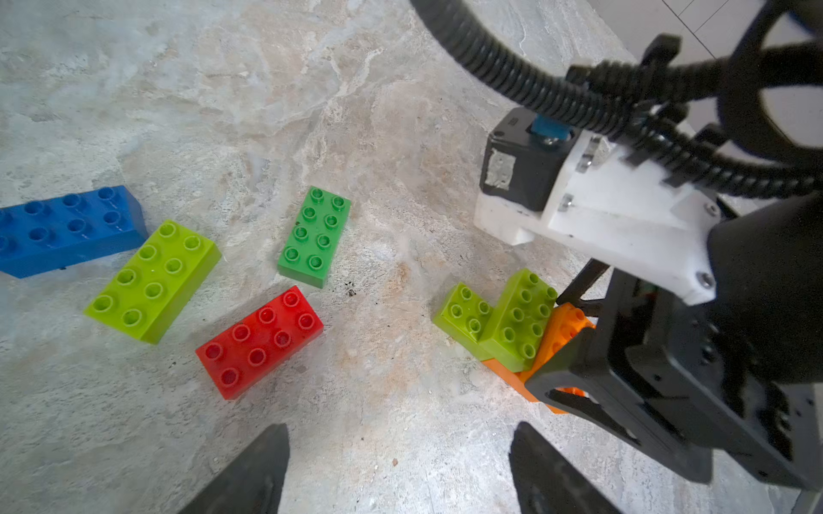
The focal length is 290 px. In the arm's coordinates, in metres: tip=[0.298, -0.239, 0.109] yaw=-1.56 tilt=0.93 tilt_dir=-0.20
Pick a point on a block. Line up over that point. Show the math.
Block: at (58, 232)
Going straight down, the gripper lands at: (359, 421)
Gap right in the picture: about -0.174 m
Gap up in the picture: about 0.091 m
Picture right, in the arm's axes = (cos(yaw), sin(yaw)) = (cos(-1.56), sin(-1.56)) = (0.011, -1.000)
Picture up, in the arm's axes = (-sin(yaw), cos(yaw)) = (1.000, 0.011)
Move = gap right * picture right + gap up * picture up = -0.174 * (0.011, -1.000) + 0.091 * (1.000, 0.011) = (0.089, 0.175) m
Goal = tip + move = (0.298, -0.239) + (0.089, 0.175) = (0.387, -0.064) m
Distance to move = sqrt(0.089^2 + 0.175^2) = 0.196 m
Lined up before the move (within 0.02 m)? 0.196 >= 0.02, so no
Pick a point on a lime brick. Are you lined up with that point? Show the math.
Lime brick: at (515, 327)
Going straight down, the gripper lands at: (359, 421)
Gap right in the picture: about 0.097 m
Gap up in the picture: about 0.052 m
Picture right, in the arm's axes = (cos(yaw), sin(yaw)) = (cos(-1.56), sin(-1.56)) = (0.011, -1.000)
Picture up, in the arm's axes = (-sin(yaw), cos(yaw)) = (1.000, 0.011)
Move = gap right * picture right + gap up * picture up = 0.097 * (0.011, -1.000) + 0.052 * (1.000, 0.011) = (0.053, -0.096) m
Goal = tip + move = (0.298, -0.239) + (0.053, -0.096) = (0.351, -0.335) m
Distance to move = sqrt(0.053^2 + (-0.096)^2) = 0.110 m
Lined up (within 0.02 m)? 0.110 >= 0.02, so no
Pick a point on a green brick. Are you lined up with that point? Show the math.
Green brick: at (150, 291)
Going straight down, the gripper lands at: (359, 421)
Gap right in the picture: about -0.122 m
Gap up in the picture: about 0.063 m
Picture right, in the arm's axes = (cos(yaw), sin(yaw)) = (cos(-1.56), sin(-1.56)) = (0.011, -1.000)
Picture up, in the arm's axes = (-sin(yaw), cos(yaw)) = (1.000, 0.011)
Move = gap right * picture right + gap up * picture up = -0.122 * (0.011, -1.000) + 0.063 * (1.000, 0.011) = (0.062, 0.123) m
Goal = tip + move = (0.298, -0.239) + (0.062, 0.123) = (0.360, -0.116) m
Distance to move = sqrt(0.062^2 + 0.123^2) = 0.138 m
Lined up (within 0.02 m)? 0.138 >= 0.02, so no
